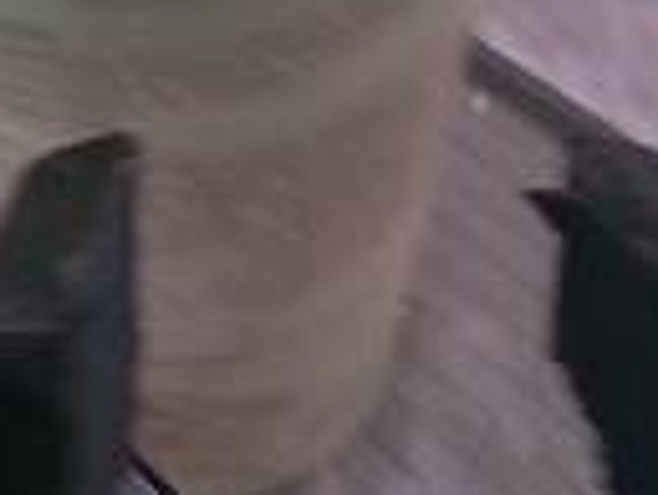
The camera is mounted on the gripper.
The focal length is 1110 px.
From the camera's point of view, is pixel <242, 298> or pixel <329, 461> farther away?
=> pixel <329, 461>
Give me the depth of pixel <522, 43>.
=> around 27.7 cm
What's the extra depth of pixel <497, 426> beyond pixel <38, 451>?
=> around 16.5 cm
